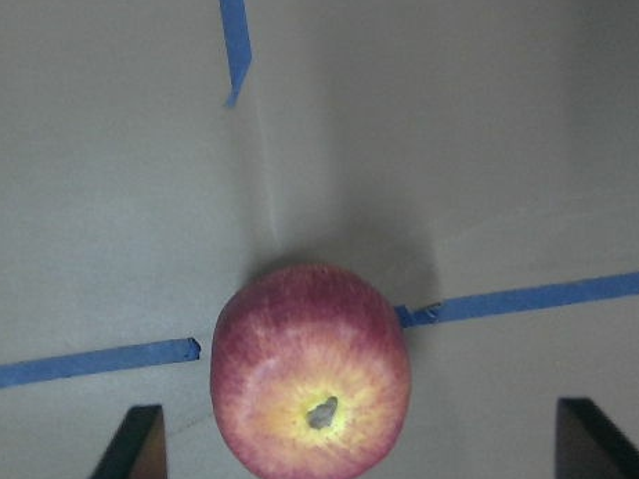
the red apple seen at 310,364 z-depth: 21.1 cm
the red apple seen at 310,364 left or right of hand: left
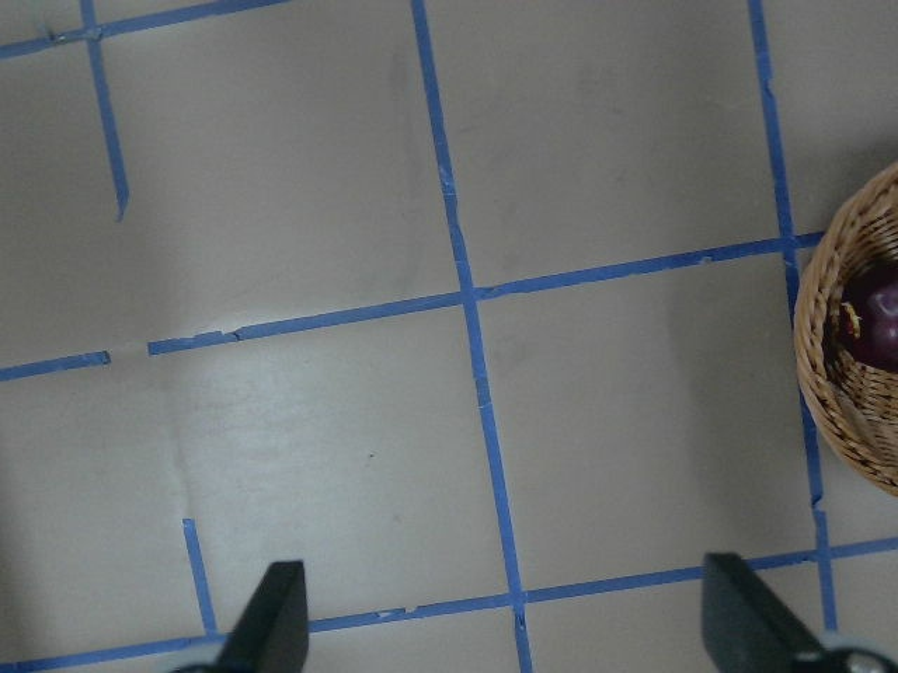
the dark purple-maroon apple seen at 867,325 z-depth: 45.3 cm
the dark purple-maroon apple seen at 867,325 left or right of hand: right
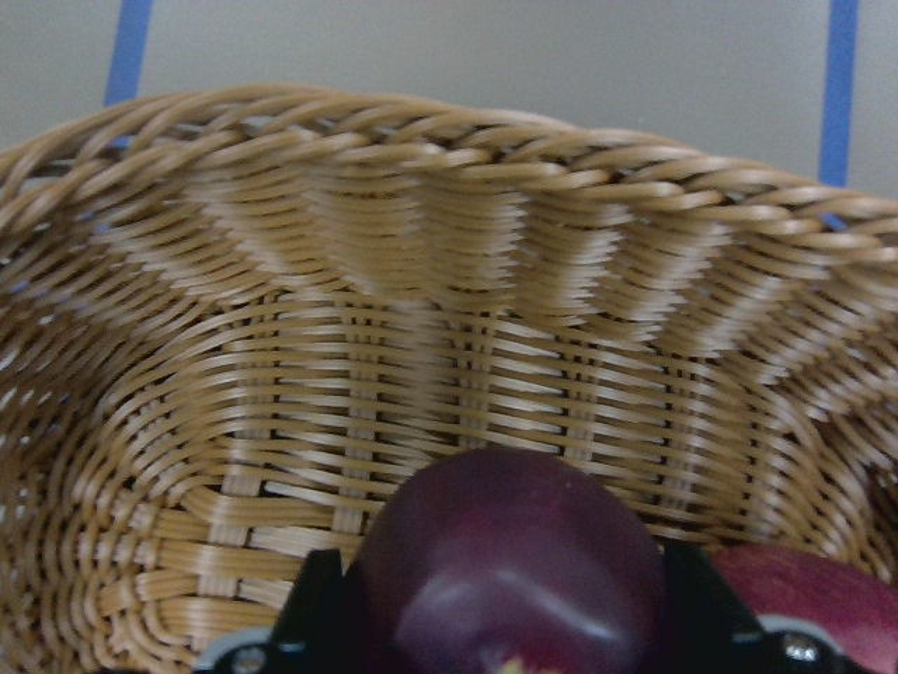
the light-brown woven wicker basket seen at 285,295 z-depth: 19.2 cm
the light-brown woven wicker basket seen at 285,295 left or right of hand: left
